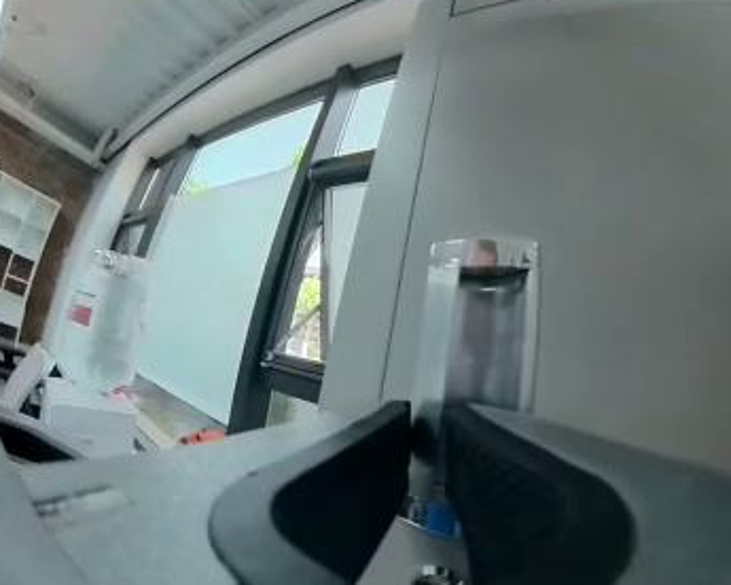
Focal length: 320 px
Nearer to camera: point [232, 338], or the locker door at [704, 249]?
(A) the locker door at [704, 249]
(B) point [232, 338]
A
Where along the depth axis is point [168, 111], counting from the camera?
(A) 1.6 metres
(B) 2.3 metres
B
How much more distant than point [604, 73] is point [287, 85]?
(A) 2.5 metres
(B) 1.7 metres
B
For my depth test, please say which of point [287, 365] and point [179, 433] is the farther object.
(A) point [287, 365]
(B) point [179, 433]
B
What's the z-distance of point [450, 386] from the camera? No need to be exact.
0.1 metres
